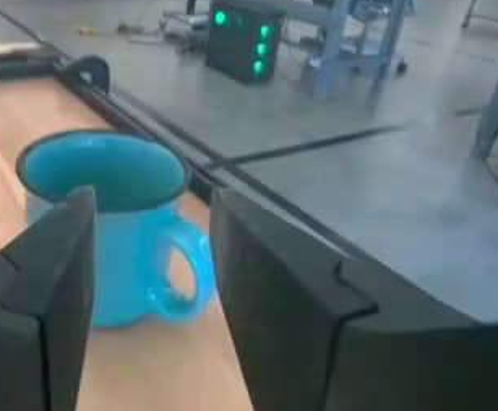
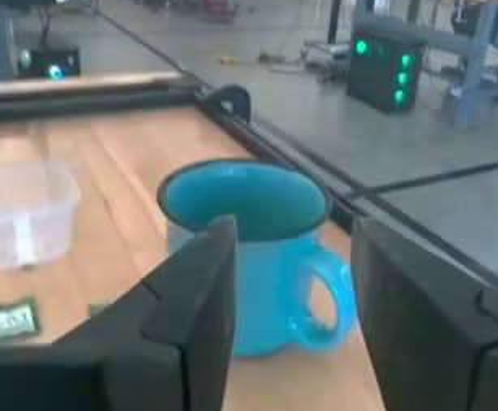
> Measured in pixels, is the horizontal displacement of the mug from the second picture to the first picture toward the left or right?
Left
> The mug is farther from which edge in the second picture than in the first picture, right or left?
Left
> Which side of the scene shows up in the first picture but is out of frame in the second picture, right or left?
Right
